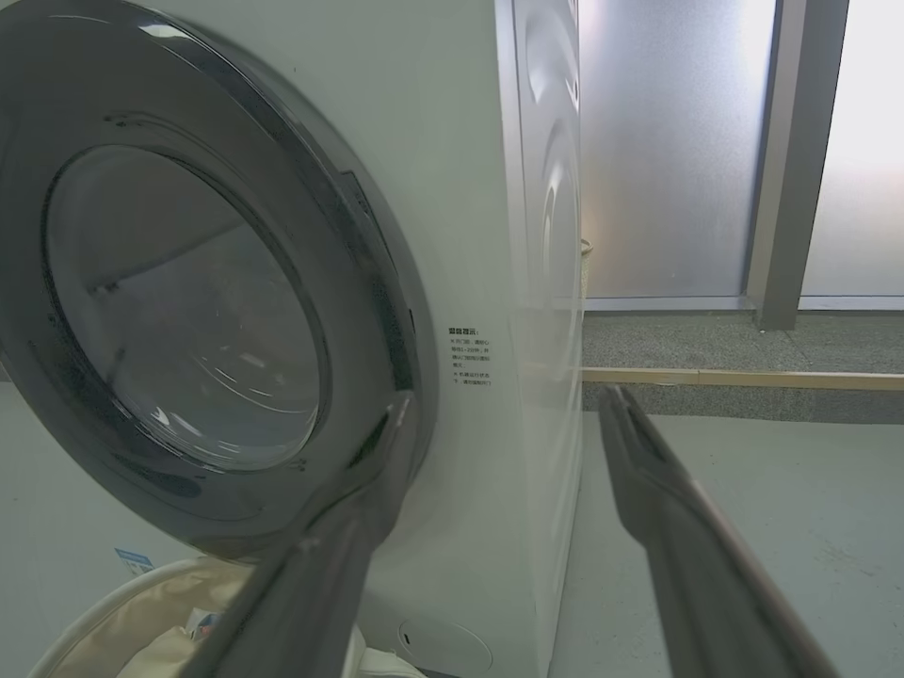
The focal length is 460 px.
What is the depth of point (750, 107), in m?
1.066
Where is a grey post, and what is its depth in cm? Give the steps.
Location: (788, 159)
Endpoints: (762, 160), (823, 167)
Apparent size = √((823 − 762)² + (167 − 160)²) = 61 px
True size ≈ 13.1 cm
Distance from the camera = focal length × true size / apparent size = 460 × 13.1 / 61 = 98.8 cm
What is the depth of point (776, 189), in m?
1.047
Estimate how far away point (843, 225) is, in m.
1.114
